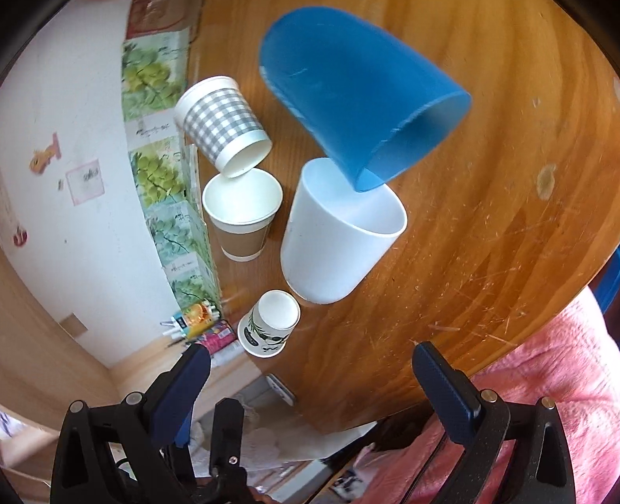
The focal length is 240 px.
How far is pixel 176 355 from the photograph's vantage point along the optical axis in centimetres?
62.0

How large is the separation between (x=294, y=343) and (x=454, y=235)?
0.301 m

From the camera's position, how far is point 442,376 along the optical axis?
0.074 m

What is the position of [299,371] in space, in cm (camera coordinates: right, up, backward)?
(-2.0, -21.5, -40.3)

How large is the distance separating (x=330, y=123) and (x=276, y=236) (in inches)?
7.40

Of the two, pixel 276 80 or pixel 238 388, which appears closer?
pixel 276 80

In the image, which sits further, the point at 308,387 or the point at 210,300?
the point at 210,300

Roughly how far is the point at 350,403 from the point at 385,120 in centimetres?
36.3

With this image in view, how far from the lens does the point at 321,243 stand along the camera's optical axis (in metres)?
0.130

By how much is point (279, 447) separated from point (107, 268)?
672mm

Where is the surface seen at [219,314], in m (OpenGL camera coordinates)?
(-0.269, -0.182, -0.671)

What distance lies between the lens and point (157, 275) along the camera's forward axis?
53.0 centimetres

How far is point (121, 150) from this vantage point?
30.7 centimetres

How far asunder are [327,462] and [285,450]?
86.84 inches

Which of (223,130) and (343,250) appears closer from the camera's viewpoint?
(343,250)

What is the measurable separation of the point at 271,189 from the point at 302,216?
3.95 inches

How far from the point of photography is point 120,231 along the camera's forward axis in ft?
1.290

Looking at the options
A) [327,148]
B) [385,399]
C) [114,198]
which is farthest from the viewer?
[114,198]

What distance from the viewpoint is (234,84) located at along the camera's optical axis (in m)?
0.183

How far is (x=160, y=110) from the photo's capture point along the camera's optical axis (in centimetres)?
31.8

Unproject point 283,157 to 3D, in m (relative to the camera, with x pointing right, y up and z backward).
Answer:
(-0.023, 0.085, -0.206)

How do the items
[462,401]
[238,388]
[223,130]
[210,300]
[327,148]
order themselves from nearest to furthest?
[462,401] → [327,148] → [223,130] → [238,388] → [210,300]

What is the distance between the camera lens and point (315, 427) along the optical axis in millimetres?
533
